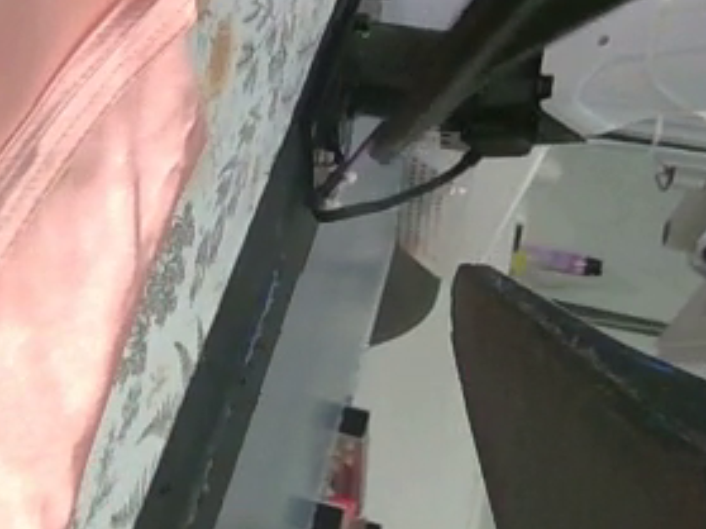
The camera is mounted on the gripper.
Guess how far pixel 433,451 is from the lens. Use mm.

2717 mm

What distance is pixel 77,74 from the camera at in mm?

226 mm

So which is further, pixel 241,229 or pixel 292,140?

pixel 292,140

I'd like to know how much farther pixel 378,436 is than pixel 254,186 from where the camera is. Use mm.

2233 mm

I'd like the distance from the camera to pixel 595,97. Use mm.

559 mm

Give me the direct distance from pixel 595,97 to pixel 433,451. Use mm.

2235 mm

